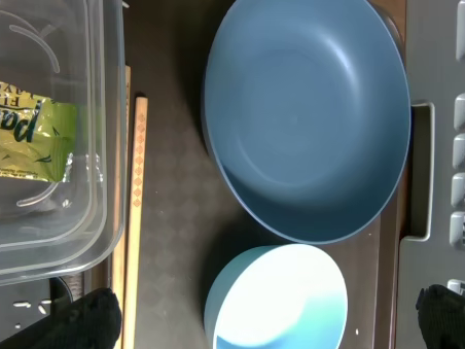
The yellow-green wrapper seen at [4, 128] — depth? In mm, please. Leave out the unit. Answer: 163
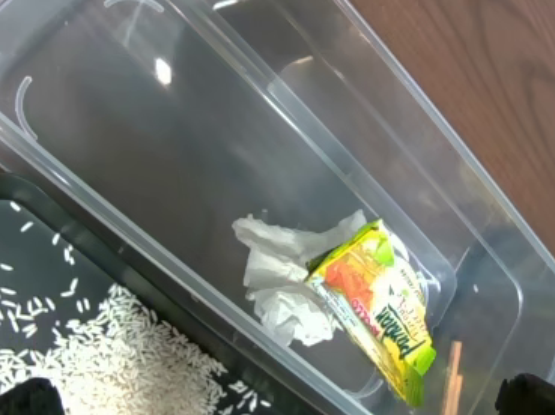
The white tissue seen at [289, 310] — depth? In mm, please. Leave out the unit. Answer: 262
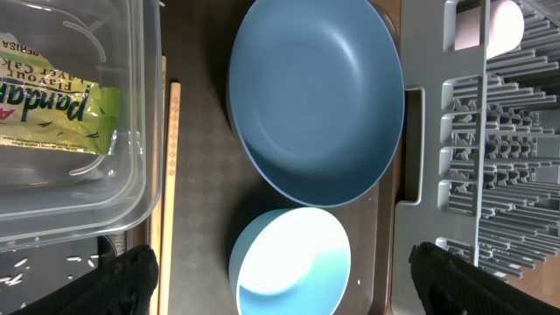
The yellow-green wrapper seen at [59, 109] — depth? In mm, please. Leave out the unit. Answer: 163
